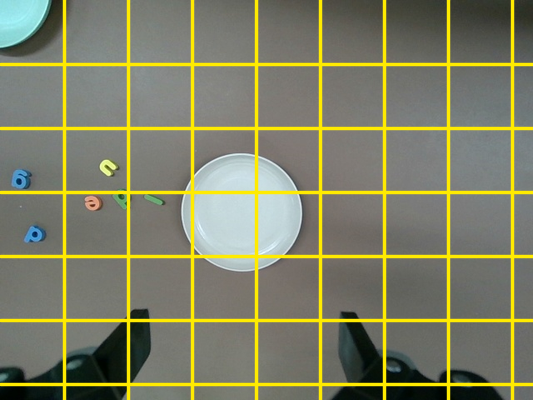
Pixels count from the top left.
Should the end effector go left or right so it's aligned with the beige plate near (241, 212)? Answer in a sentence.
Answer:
In the photo, the beige plate near (241, 212) is found to the left of the gripper.
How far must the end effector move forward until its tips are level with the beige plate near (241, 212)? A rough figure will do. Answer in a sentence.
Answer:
Depth-wise, along the approach, the beige plate near (241, 212) lies in front of the fingers by 390 mm.
